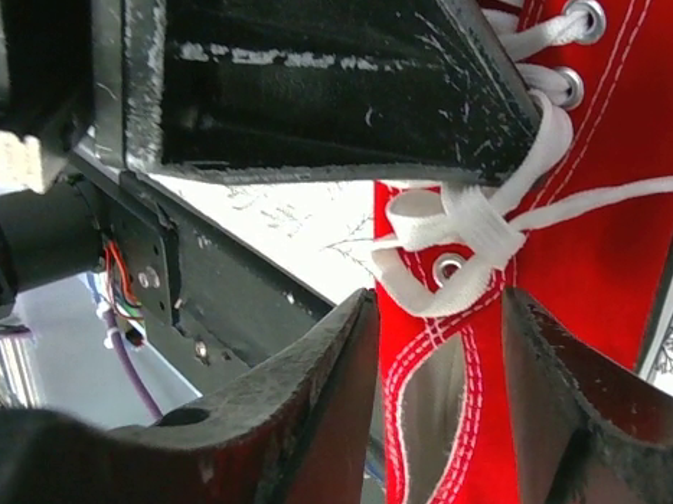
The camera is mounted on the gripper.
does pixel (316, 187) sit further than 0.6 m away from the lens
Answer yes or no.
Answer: No
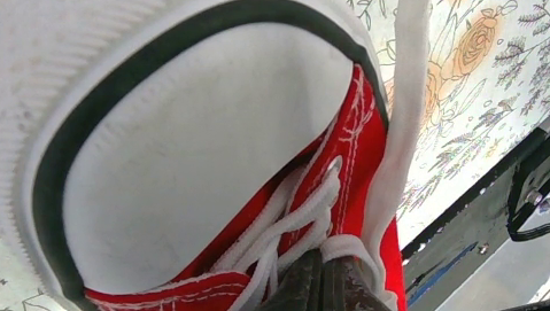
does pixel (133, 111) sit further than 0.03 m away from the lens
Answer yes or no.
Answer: Yes
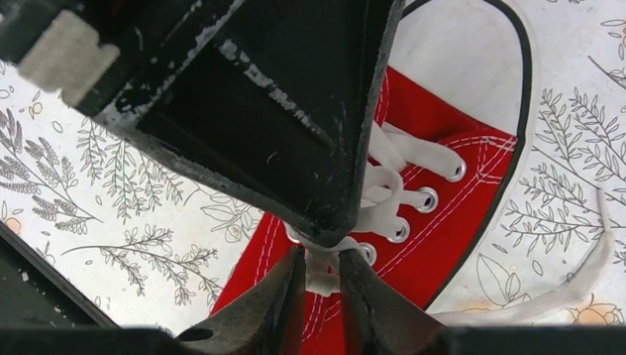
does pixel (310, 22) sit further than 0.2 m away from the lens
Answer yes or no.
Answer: No
